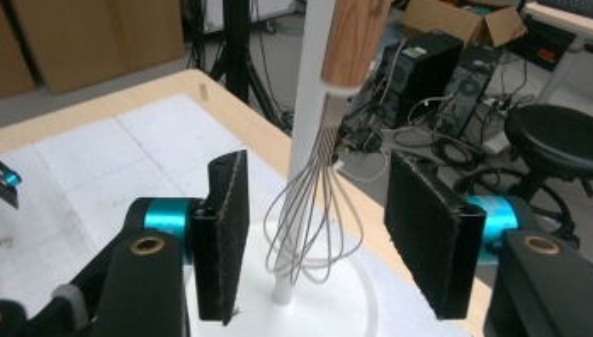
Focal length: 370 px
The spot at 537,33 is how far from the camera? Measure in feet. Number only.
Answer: 8.1
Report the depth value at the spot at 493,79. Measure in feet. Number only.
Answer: 7.3
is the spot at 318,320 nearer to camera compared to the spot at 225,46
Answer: Yes
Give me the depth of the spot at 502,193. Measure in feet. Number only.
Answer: 4.5
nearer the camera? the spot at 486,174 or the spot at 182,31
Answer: spot at 486,174
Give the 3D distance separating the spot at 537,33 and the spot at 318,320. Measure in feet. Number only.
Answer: 9.3
